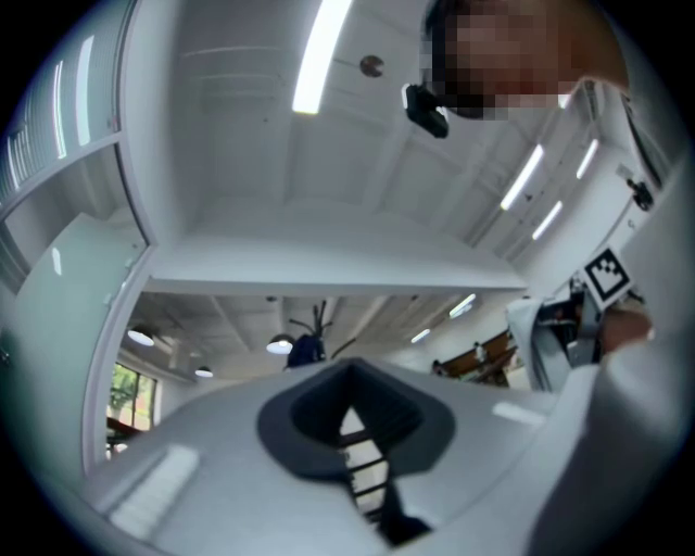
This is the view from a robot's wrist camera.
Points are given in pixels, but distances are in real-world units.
> how far away is the spot at x=248, y=227 from the spot at x=230, y=374
Roughly is fine.
5.5 m.
> nearer the camera? the spot at x=459, y=189 or the spot at x=230, y=374
The spot at x=459, y=189.
> Need the camera-distance difference: the spot at x=478, y=279 minus the spot at x=357, y=292. Roughly is fine.
0.8 m.
> In terms of distance to the camera, which is greater: the spot at x=291, y=140 or the spot at x=462, y=176?
The spot at x=462, y=176.
> Find the distance between the spot at x=248, y=227 and the camera. Roughly is fine.
1.7 m.
> Find the real distance, not the image one, between the spot at x=357, y=292 and the spot at x=459, y=189. Roughly is fine.
2.8 m.
